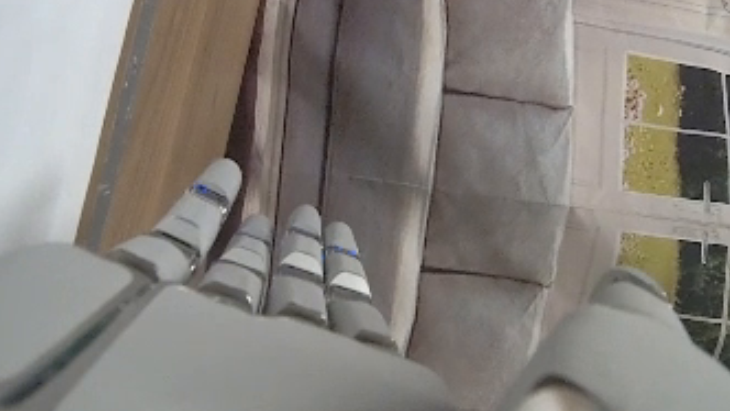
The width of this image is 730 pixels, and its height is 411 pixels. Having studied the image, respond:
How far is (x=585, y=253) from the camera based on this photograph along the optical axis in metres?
0.544

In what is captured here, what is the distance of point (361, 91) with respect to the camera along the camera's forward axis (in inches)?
21.43

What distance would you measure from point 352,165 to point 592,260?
291mm

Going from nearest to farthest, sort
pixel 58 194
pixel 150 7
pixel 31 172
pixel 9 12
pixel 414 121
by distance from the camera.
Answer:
pixel 9 12
pixel 31 172
pixel 58 194
pixel 150 7
pixel 414 121

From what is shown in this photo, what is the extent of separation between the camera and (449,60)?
21.27 inches

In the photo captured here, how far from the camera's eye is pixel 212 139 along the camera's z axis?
46.8 cm

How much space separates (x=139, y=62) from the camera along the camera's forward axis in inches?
10.89

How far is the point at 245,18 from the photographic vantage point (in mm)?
501

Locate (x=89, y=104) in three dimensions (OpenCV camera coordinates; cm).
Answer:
(-12.7, -4.3, 23.3)

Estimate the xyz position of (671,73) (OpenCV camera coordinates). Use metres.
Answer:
(0.367, -0.146, 0.566)

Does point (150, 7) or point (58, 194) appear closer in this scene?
point (58, 194)

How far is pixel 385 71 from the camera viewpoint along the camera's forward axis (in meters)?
0.540

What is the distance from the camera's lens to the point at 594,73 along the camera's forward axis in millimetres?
556

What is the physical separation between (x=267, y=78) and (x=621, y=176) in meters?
0.412

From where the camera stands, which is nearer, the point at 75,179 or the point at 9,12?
the point at 9,12

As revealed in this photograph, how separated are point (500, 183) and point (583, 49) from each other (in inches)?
7.09

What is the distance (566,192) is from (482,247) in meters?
0.109

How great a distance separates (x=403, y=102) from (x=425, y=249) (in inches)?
6.27

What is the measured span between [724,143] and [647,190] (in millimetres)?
116

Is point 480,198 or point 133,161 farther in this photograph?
point 480,198

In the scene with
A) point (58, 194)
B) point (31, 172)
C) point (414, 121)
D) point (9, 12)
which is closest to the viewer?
point (9, 12)

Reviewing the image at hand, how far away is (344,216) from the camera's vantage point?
0.561 metres

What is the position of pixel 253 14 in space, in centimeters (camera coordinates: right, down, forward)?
(-11.9, -19.2, 53.7)
